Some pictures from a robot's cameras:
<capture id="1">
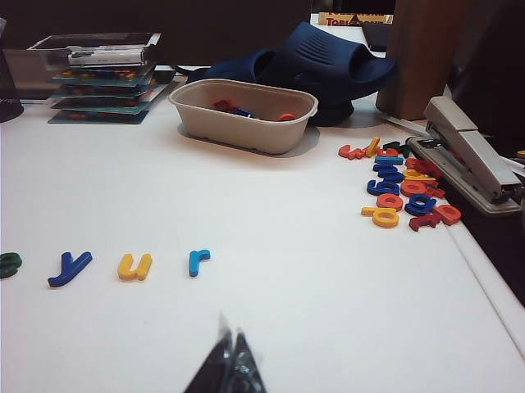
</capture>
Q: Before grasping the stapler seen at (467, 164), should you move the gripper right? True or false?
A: True
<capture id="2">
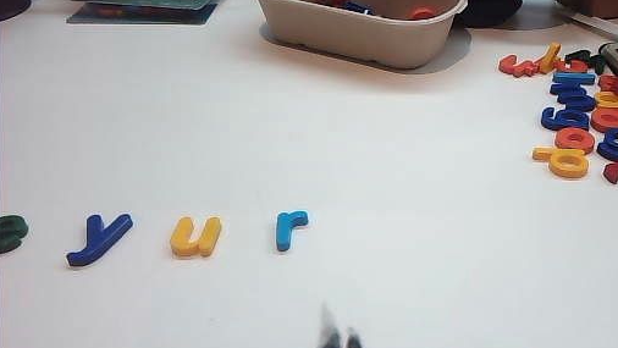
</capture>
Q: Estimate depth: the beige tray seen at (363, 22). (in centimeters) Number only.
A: 42.8
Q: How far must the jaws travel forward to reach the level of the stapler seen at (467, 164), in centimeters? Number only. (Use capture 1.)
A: 28.3
